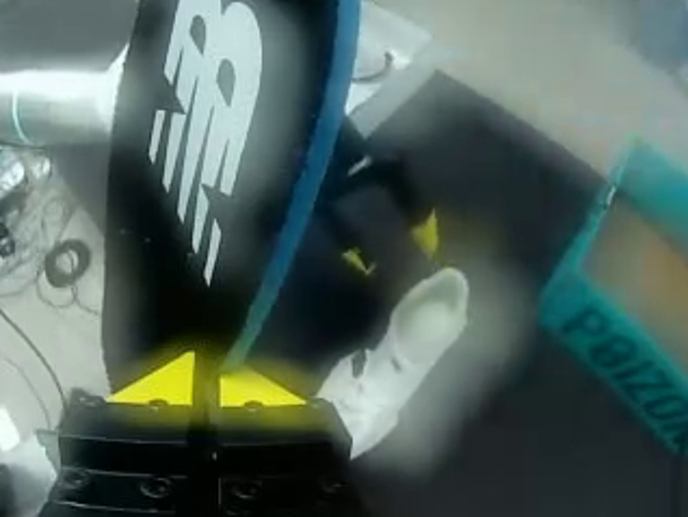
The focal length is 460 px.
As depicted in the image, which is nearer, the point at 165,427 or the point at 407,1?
the point at 165,427

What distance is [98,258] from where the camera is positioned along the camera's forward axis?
154.4cm

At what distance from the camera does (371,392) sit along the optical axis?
517 mm

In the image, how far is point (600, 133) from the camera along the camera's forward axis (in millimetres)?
1775

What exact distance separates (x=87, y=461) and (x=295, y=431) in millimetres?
41

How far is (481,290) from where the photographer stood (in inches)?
26.38

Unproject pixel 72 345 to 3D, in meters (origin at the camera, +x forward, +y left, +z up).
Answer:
(1.401, 0.935, -0.341)

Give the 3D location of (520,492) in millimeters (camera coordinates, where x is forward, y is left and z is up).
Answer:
(549, -268, -326)

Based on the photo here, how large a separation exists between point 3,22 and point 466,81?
1901 millimetres

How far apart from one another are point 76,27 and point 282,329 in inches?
40.91

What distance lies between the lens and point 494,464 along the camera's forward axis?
1.865 ft

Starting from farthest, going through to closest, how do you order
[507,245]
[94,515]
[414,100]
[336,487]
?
1. [414,100]
2. [507,245]
3. [336,487]
4. [94,515]

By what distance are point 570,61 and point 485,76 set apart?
0.527m

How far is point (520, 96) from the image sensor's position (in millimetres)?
1871

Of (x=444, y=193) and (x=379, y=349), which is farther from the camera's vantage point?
(x=444, y=193)

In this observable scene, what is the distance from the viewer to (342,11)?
7.8cm

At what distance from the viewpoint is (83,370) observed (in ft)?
4.477

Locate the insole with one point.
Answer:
(230, 111)
